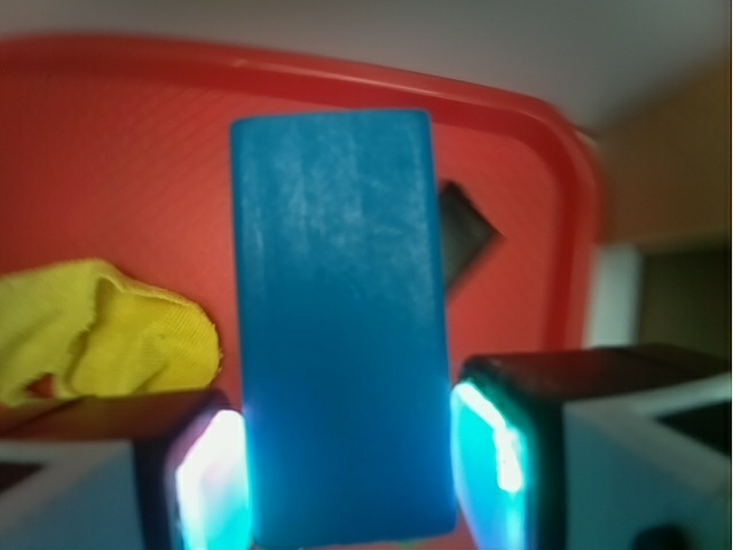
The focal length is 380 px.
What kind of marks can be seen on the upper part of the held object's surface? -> Faint, pale scuffs
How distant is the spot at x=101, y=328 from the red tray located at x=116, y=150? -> 93mm
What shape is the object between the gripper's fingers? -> It looks like a tall rectangular block.
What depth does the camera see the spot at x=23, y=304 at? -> 180mm
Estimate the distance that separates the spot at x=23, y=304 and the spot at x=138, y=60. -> 139mm
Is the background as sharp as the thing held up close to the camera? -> No, the background looks noticeably blurrier.
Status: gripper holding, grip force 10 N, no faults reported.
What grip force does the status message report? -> 10 N
